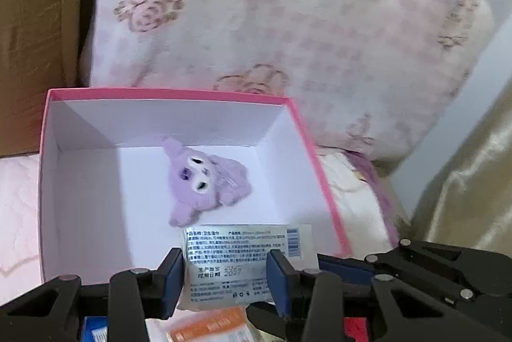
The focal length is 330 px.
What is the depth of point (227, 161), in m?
0.409
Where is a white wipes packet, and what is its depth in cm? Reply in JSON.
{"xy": [234, 261], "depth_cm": 15.2}
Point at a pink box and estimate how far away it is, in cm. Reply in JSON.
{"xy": [326, 191], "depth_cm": 34.6}
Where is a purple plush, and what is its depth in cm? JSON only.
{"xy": [203, 184], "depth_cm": 38.2}
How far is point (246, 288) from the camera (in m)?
0.150
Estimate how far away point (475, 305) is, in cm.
12.1
